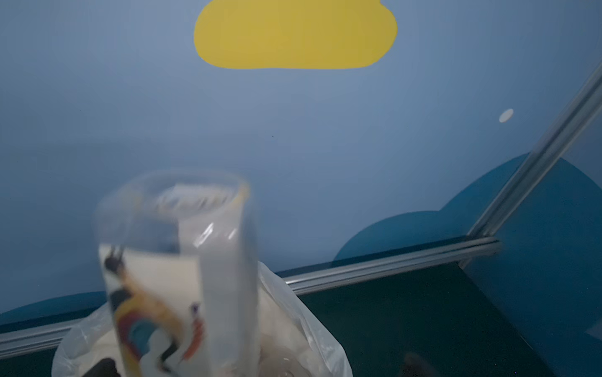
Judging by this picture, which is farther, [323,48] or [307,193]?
[307,193]

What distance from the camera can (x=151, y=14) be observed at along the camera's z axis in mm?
259

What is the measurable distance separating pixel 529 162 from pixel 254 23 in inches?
25.72

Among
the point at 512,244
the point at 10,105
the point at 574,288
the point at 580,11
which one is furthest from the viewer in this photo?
the point at 512,244

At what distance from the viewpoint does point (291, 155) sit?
437mm

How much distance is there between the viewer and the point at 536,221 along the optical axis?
68.8 centimetres

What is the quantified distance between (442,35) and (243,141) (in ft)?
0.958

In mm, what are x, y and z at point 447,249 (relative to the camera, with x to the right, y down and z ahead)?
(352, 141, 751)

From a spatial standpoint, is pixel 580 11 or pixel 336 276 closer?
pixel 580 11

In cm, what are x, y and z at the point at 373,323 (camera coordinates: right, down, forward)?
(15.1, 27.7, 64.1)

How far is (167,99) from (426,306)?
2.257 feet

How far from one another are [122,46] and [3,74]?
122mm

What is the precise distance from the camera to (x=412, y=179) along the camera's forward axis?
585 mm

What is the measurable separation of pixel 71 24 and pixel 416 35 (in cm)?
39.0

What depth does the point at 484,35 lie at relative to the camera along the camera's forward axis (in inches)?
16.70

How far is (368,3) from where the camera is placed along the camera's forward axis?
0.332 meters

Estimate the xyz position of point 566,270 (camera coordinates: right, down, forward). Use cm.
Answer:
(52.5, 15.5, 65.0)

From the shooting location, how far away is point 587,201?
613mm

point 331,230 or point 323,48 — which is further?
point 331,230

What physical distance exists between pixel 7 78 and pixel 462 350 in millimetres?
863

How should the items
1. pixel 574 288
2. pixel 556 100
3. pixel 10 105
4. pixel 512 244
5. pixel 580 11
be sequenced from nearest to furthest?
pixel 10 105
pixel 580 11
pixel 556 100
pixel 574 288
pixel 512 244

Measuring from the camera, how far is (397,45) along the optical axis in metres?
0.381

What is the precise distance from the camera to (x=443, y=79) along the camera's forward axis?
0.451 meters
